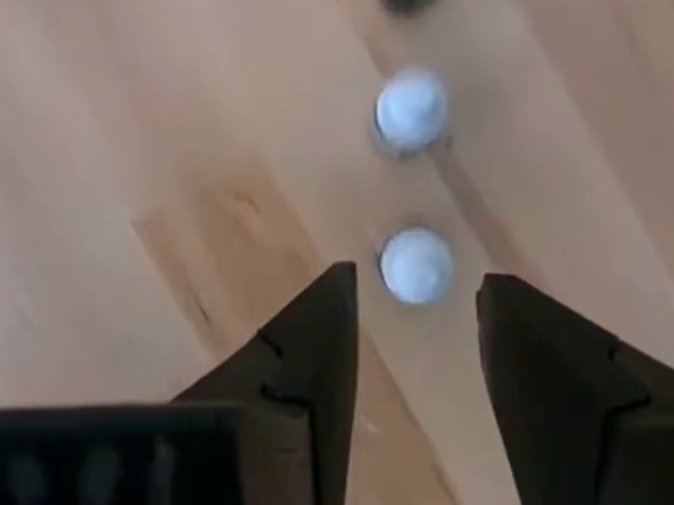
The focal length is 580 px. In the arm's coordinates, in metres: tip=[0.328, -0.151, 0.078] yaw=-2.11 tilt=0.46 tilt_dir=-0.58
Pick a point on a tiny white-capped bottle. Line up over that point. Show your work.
Tiny white-capped bottle: at (417, 264)
Where the gripper would land: (414, 284)
Gap right in the picture ≈ 0.001 m
Gap up in the picture ≈ 0.005 m
Picture right, in the arm's axes = (cos(yaw), sin(yaw)) = (cos(-2.11), sin(-2.11)) = (-0.513, -0.858)
Picture up, in the arm's axes = (-sin(yaw), cos(yaw)) = (0.858, -0.513)
Move = gap right * picture right + gap up * picture up = 0.001 * (-0.513, -0.858) + 0.005 * (0.858, -0.513) = (0.004, -0.003) m
Goal = tip + move = (0.328, -0.151) + (0.004, -0.003) = (0.332, -0.154) m
Distance to move = sqrt(0.004^2 + (-0.003)^2) = 0.005 m
Lined up before moving (within 0.02 m)? 0.005 < 0.02, so yes
